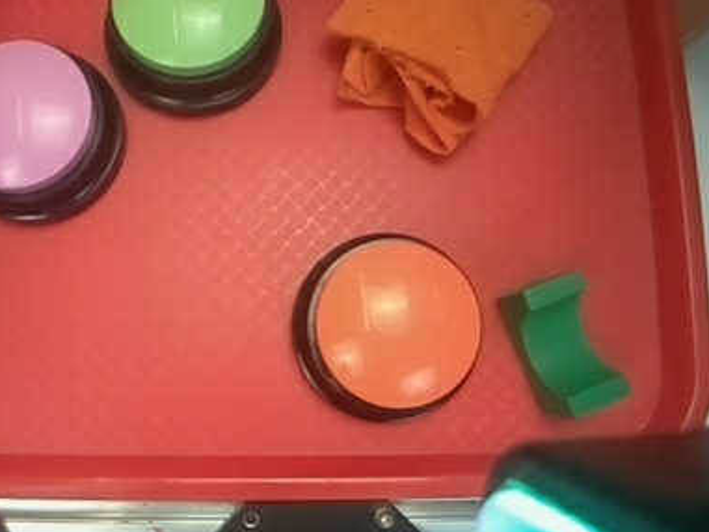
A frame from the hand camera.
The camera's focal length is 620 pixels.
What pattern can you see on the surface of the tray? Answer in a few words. A raised basket-weave pattern
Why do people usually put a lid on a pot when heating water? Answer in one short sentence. A lid keeps the heat in so the water boils faster.
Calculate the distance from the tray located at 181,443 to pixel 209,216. about 11 cm
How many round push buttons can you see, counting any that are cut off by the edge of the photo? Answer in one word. Three
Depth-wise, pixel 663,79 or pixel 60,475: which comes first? pixel 60,475
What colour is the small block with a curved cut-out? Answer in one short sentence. The block with the curved cut-out is green.
